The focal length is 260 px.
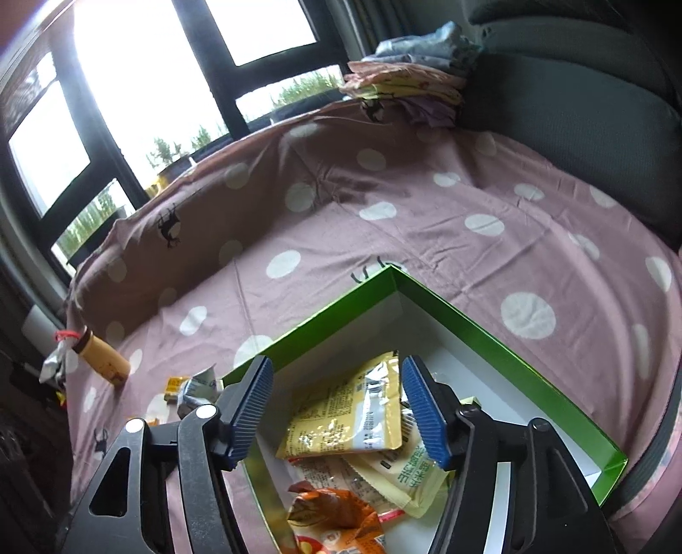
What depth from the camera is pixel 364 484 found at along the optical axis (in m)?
0.17

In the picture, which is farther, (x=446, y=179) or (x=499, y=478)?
(x=446, y=179)

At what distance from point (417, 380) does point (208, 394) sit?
0.28m

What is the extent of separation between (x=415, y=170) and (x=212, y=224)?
1.583 feet

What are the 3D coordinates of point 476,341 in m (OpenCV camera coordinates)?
(0.104, 0.038, 0.178)

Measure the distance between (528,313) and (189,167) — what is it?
1.40 meters

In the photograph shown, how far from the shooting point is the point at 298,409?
23.2 cm

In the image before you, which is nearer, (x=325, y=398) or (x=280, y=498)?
(x=280, y=498)

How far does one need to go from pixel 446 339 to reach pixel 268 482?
198mm

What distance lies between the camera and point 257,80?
2.916 ft

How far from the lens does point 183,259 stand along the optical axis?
1.776 ft

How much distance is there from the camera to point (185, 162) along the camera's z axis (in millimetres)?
1024

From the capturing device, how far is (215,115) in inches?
37.36

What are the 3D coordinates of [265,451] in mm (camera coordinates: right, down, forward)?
(-68, 148, 205)

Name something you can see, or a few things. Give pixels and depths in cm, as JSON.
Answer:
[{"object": "yellow snack packet", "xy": [354, 418], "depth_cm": 18.9}, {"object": "green box", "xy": [490, 337], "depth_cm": 15.9}]

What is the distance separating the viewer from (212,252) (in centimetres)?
55.7

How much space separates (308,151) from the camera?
0.54 metres

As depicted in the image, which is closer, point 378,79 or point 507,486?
point 507,486
